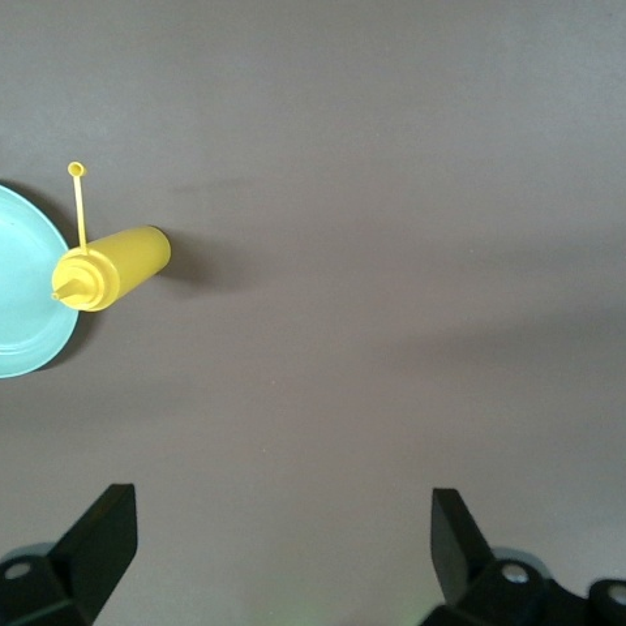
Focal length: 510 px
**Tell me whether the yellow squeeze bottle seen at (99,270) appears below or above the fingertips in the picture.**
In the picture, the yellow squeeze bottle seen at (99,270) is above the fingertips.

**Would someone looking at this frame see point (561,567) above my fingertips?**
No.

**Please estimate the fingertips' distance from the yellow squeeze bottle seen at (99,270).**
My estimate: 10.1 inches.

